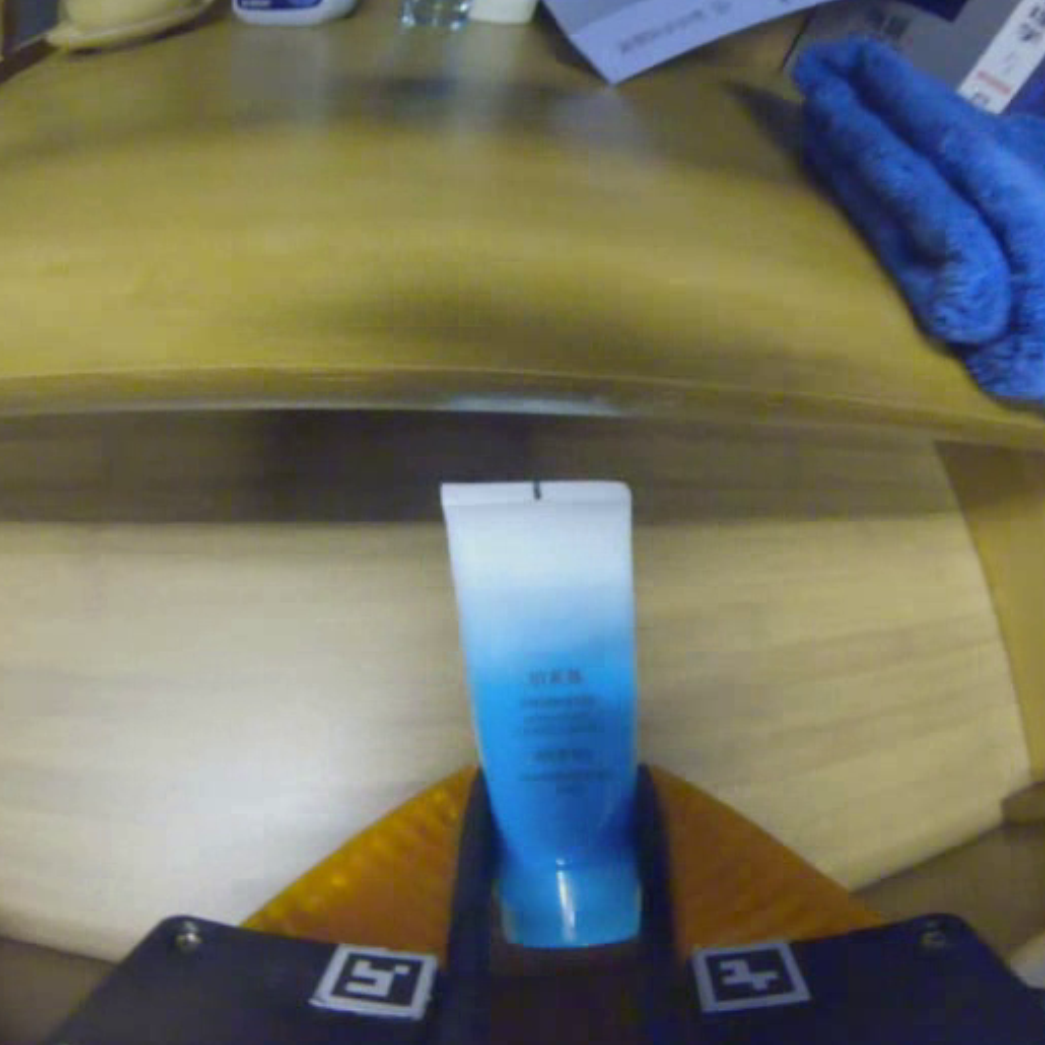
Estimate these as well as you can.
object width the white-to-blue squeeze tube: 1.3 inches
the white-to-blue squeeze tube camera distance: 5.0 inches
Distance (the white-to-blue squeeze tube at pixel (544, 670), the wooden countertop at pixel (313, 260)): 4.4 inches
farther from viewpoint the open drawer vs the blue fluffy cloth: The open drawer
